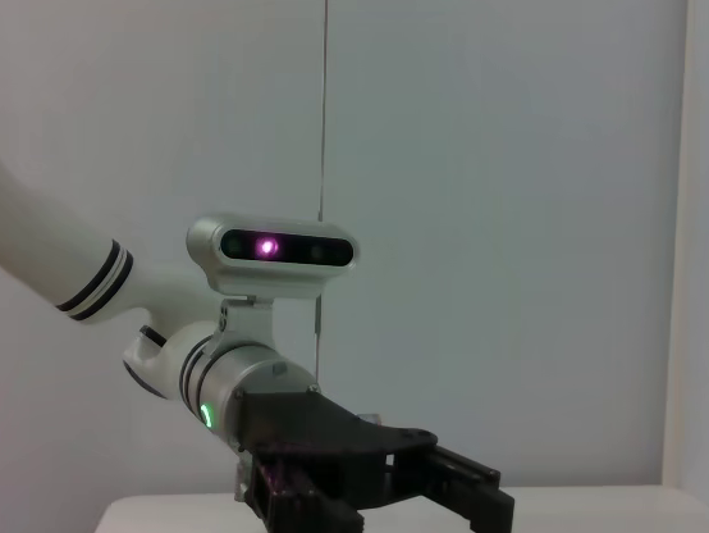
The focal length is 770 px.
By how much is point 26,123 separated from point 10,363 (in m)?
0.201

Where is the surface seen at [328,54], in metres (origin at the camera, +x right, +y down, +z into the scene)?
(-0.023, -0.188, 0.689)

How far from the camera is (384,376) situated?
0.721 meters

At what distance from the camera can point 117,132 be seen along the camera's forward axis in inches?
26.18

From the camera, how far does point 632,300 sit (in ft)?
2.526

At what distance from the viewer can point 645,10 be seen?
2.456ft

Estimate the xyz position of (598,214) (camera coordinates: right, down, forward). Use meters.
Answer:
(0.238, -0.051, 0.757)

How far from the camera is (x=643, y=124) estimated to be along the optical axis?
2.494 ft

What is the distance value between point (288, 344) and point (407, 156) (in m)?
0.203

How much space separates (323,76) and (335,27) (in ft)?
0.143

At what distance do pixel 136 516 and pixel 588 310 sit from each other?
17.94 inches

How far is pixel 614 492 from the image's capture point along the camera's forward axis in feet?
2.483

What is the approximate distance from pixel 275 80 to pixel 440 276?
9.16 inches

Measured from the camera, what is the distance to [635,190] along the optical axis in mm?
763

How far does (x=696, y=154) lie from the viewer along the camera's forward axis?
0.755m

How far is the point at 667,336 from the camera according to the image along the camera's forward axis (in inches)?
30.63

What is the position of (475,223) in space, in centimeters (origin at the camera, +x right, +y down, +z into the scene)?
(11.4, -4.1, 73.1)

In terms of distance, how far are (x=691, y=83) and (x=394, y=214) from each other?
32.7cm
